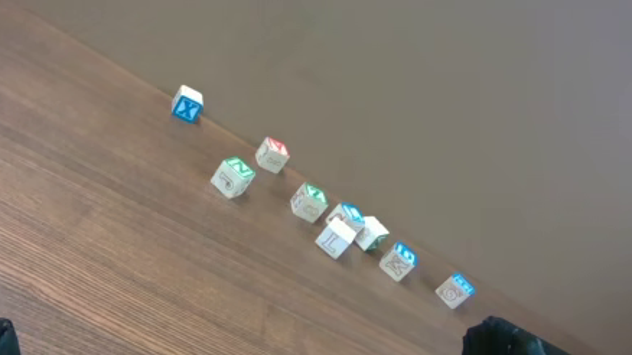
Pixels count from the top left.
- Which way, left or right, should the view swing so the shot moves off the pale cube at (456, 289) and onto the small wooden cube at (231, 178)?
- left
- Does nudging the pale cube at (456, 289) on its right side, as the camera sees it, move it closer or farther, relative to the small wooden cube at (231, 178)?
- closer
